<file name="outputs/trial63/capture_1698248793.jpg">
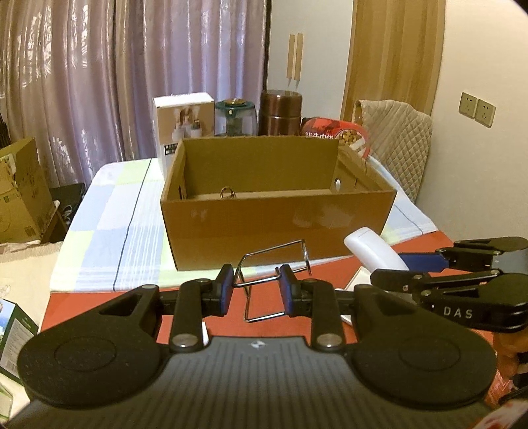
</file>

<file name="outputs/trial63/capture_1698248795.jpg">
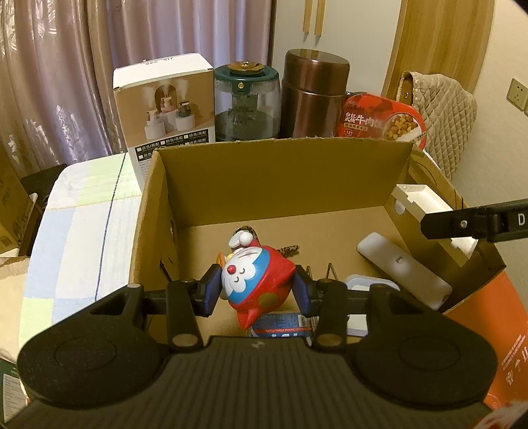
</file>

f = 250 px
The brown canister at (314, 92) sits 351 millimetres from the camera.
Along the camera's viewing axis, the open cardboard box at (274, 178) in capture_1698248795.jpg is 291 millimetres out.
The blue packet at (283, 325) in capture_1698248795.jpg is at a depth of 211 millimetres.
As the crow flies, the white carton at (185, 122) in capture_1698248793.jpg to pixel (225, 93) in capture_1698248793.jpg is 949 millimetres.
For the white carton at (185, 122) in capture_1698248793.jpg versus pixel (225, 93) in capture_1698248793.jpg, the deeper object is pixel (225, 93) in capture_1698248793.jpg.
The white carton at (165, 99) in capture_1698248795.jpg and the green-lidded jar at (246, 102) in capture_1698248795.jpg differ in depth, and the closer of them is the white carton.
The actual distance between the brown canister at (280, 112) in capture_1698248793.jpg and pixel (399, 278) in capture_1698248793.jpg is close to 506 millimetres.
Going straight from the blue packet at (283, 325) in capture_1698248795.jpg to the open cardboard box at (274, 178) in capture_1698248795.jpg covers 165 millimetres.
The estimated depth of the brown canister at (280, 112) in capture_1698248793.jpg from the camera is 576 millimetres.
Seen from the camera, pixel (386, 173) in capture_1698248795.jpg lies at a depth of 315 millimetres.
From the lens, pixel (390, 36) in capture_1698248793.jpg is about 588 millimetres away.
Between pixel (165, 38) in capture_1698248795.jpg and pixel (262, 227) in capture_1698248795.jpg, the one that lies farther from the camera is pixel (165, 38) in capture_1698248795.jpg.
